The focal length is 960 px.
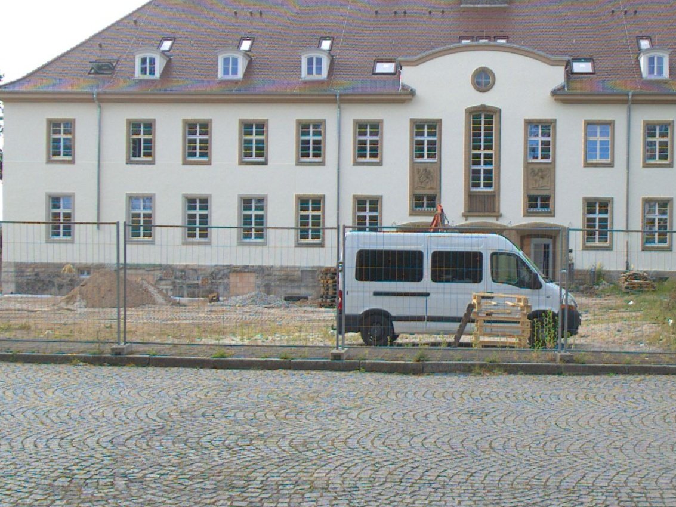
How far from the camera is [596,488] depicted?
21.4 feet

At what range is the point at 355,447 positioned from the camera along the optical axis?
7840 mm

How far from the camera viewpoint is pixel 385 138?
49417mm

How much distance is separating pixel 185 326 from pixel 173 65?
27767mm

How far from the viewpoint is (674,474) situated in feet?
22.5

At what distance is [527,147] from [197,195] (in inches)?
676

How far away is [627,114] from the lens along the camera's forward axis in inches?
1870

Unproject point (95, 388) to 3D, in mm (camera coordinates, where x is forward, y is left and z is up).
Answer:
(11872, 2896, -1547)

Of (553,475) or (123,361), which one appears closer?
(553,475)

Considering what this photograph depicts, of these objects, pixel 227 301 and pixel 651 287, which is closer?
pixel 651 287

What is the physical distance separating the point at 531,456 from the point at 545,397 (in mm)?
3586

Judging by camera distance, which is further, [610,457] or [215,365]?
[215,365]

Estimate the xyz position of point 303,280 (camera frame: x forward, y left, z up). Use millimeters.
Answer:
(50069, 1756, -1350)

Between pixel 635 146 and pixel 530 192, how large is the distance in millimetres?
5731

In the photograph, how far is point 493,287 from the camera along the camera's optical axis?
20386 millimetres

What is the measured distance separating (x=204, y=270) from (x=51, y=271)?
817cm

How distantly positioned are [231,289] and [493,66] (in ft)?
57.0

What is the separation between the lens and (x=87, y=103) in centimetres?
5179

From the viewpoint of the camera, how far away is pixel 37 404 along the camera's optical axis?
34.3 feet

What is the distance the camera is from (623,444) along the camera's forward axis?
27.0ft

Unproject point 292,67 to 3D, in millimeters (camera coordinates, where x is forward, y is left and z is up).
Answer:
(52023, 2371, 9483)

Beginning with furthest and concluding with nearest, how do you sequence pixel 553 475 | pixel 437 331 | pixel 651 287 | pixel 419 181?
pixel 419 181
pixel 651 287
pixel 437 331
pixel 553 475

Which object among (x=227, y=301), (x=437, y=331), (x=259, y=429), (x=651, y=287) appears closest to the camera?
(x=259, y=429)
